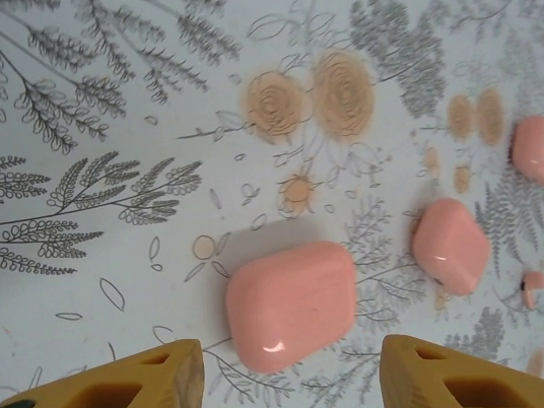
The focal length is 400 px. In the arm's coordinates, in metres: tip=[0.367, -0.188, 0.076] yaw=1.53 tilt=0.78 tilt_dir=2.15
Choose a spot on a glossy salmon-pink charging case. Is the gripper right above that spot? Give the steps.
Glossy salmon-pink charging case: pixel (291, 297)
Going straight down, the gripper lands at: (181, 304)
Offset right in the image ≈ 0.035 m
Offset up in the image ≈ 0.000 m
Image right, in the arm's axes = (cos(yaw), sin(yaw)) = (cos(1.53), sin(1.53)) = (0.041, 0.999)
Image up, in the arm's axes = (-sin(yaw), cos(yaw)) = (-0.999, 0.041)
Move = offset right * image right + offset up * image up = 0.035 * (0.041, 0.999) + 0.000 * (-0.999, 0.041) = (0.001, 0.035) m
Target = tip + move = (0.367, -0.188) + (0.001, 0.035) = (0.368, -0.153) m
Length of the move = sqrt(0.001^2 + 0.035^2) = 0.035 m
Lined up (within 0.02 m)? 0.035 >= 0.02, so no
